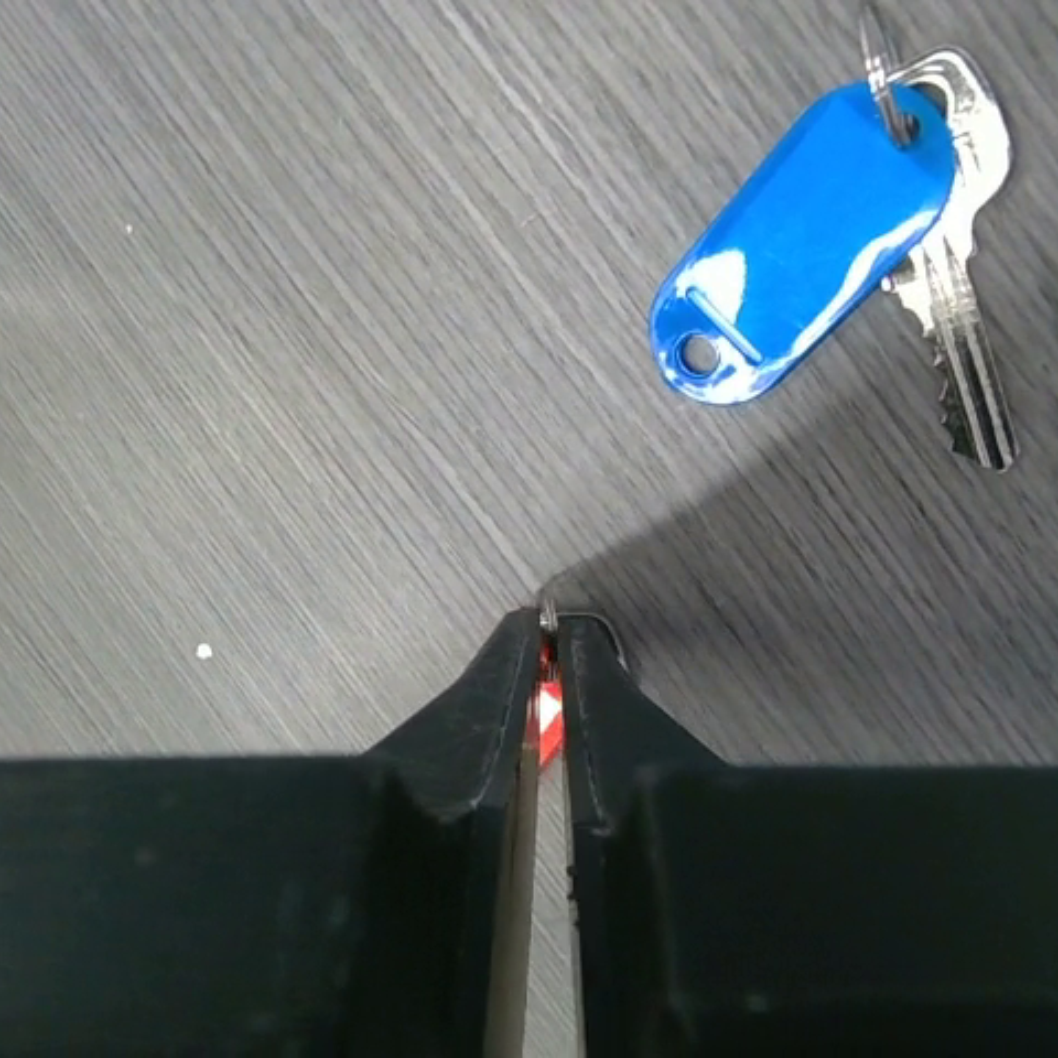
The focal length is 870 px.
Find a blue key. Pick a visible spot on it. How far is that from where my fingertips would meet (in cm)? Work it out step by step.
Where the fingertips would meet: pixel (549, 632), depth ≈ 14.9 cm
Blue key: pixel (838, 203), depth ≈ 11.1 cm
Ahead = object depth - fingertip depth = 11.1 - 14.9 = -3.8 cm
Right of the fingertips ≈ 3.8 cm
Down from the fingertips ≈ -6.0 cm
Straight-line distance = √(ahead² + right² + down²) = √((-3.8)² + 3.8² + (-6.0)²) = 8.1 cm
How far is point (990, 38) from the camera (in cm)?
10.2
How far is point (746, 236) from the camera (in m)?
0.118
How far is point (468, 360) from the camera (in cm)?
14.9
